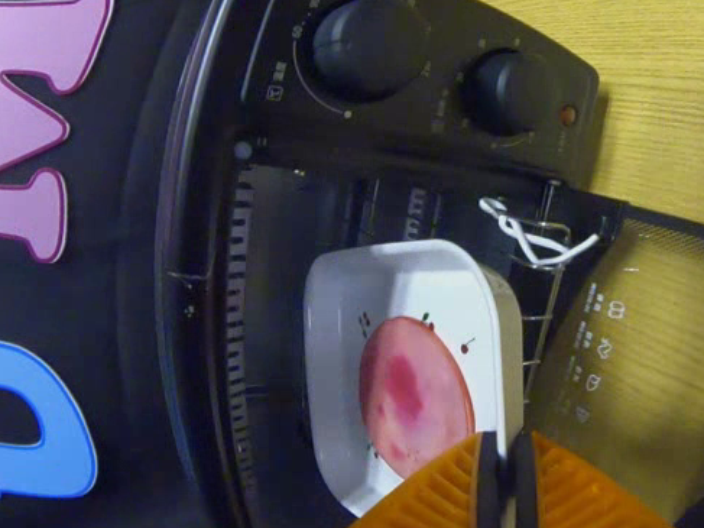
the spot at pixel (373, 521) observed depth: 10 cm
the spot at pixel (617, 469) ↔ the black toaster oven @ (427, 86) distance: 23 cm
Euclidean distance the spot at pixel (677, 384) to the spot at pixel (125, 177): 59 cm
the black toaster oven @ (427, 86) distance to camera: 15 cm
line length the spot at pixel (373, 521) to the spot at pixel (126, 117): 57 cm
